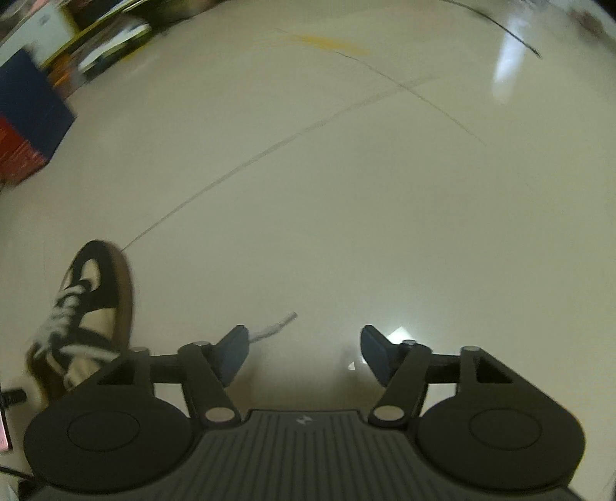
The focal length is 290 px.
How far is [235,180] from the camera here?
0.978 ft

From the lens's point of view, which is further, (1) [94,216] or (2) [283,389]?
(1) [94,216]

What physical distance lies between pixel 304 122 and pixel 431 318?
10.44 inches

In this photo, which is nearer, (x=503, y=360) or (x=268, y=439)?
(x=268, y=439)

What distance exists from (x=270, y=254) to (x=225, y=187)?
0.102m

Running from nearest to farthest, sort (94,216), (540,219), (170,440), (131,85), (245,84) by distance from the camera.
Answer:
(170,440)
(540,219)
(94,216)
(245,84)
(131,85)

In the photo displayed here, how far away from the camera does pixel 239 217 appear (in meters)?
0.276

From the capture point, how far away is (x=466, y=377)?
6.7 cm

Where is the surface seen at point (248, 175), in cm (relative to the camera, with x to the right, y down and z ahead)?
(-6.2, -9.4, 29.8)

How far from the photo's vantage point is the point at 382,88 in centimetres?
34.0

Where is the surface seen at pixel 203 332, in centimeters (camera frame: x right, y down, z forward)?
(-8.9, 6.1, 23.3)

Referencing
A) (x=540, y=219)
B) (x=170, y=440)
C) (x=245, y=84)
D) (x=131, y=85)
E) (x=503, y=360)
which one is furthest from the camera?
(x=131, y=85)

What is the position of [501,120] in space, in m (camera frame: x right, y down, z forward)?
(0.274, -0.197, 0.294)

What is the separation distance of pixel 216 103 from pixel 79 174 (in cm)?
28.4

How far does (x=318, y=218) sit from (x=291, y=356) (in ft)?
0.413

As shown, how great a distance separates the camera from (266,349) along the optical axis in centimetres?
22.0

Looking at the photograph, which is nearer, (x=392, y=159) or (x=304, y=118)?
(x=392, y=159)

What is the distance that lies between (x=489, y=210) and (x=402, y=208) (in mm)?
94

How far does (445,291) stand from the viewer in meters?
0.219

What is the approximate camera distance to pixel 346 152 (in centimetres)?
29.3

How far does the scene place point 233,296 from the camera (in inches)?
9.56

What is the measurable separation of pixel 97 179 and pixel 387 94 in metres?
0.458

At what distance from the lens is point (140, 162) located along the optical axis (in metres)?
0.347
